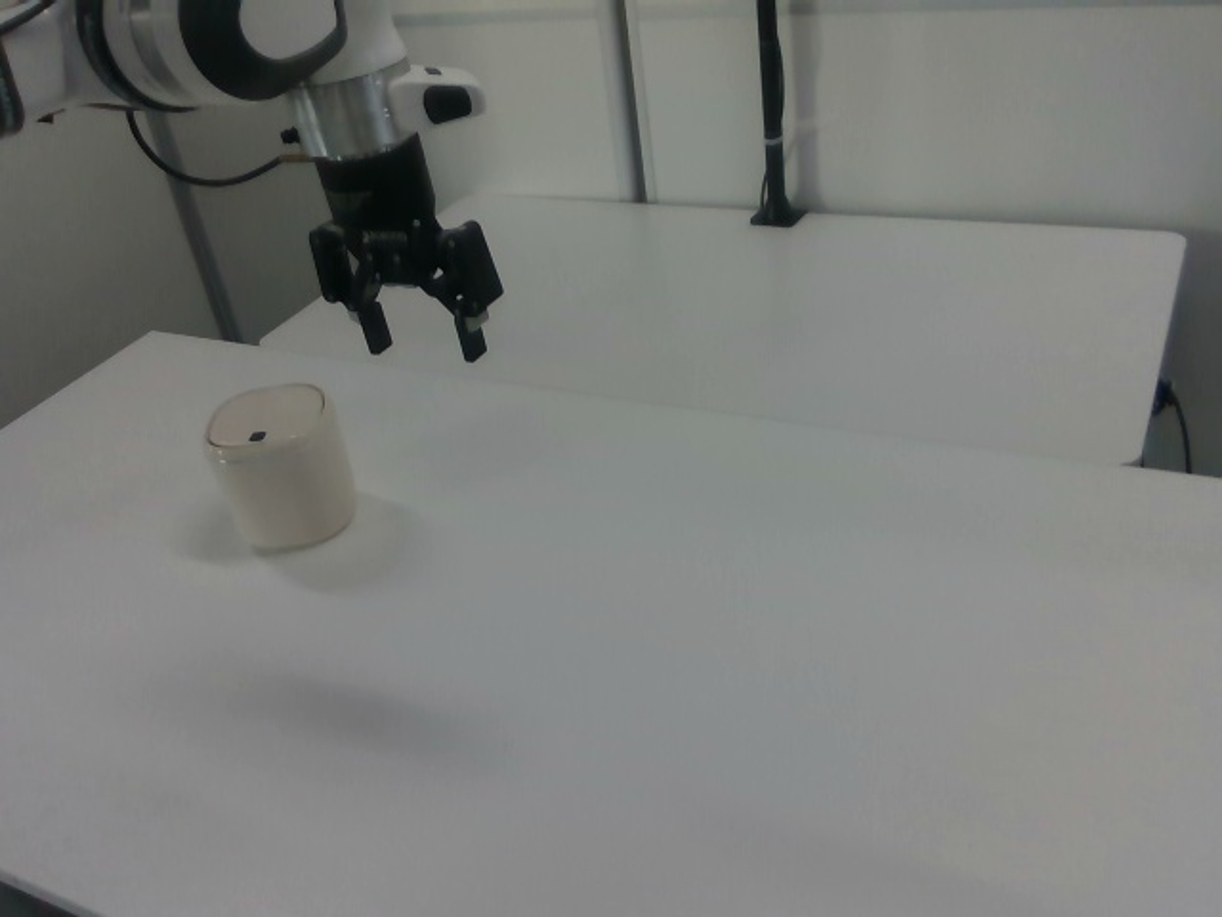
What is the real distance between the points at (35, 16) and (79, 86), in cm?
4.5
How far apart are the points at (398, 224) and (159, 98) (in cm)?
17.1
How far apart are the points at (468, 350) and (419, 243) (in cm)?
8.6
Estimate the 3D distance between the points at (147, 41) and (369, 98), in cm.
14.2
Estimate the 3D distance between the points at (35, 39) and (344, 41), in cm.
17.9
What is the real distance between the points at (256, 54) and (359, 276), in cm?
21.7
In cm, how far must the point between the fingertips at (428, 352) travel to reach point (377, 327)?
4.7
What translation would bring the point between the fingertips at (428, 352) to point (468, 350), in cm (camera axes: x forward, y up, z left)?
-3.7, -0.2, -3.5
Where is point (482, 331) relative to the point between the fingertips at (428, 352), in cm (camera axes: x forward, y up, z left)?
-3.7, 1.2, -4.5
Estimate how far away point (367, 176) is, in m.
0.79
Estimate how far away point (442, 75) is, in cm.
78.2
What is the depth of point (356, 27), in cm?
73.9
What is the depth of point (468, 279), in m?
0.82
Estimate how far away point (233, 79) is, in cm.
67.0
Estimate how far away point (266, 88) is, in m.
0.69
